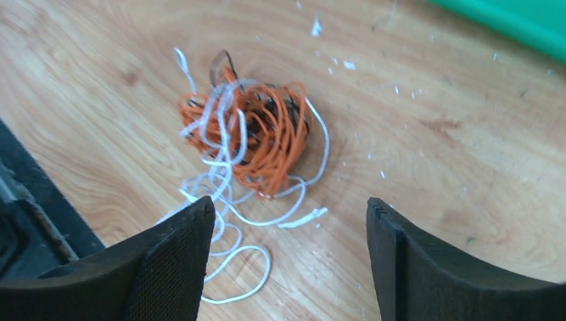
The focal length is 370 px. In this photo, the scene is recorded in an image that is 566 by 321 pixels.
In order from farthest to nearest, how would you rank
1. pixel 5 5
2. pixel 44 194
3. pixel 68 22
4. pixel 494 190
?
pixel 5 5 > pixel 68 22 > pixel 44 194 > pixel 494 190

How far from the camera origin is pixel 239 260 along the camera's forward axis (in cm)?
23.9

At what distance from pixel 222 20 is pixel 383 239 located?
25.1cm

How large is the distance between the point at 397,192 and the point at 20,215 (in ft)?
1.09

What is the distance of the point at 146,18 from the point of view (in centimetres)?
34.6

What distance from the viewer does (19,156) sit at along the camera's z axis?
14.73 inches

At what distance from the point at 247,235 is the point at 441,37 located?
0.18 metres

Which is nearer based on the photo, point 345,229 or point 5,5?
point 345,229

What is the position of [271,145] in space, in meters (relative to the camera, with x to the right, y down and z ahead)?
(-0.006, -0.008, 0.209)

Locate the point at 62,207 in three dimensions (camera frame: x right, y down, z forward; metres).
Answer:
(-0.191, 0.041, 0.328)

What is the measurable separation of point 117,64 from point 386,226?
31.5 cm

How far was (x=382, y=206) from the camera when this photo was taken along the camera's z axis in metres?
0.13

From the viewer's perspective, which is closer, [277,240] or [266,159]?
[266,159]

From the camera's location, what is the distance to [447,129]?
20.7 centimetres

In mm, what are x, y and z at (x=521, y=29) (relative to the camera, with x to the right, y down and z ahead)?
(120, -66, 175)

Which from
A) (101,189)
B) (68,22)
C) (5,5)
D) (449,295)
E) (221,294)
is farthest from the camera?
(5,5)

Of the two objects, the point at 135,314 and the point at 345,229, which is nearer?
the point at 135,314

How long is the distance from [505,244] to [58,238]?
339 mm

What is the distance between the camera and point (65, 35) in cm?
39.2

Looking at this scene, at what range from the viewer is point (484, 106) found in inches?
7.92

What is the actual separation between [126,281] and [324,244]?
0.15 meters

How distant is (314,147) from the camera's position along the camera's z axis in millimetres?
239

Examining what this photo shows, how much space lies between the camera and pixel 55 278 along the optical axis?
72mm
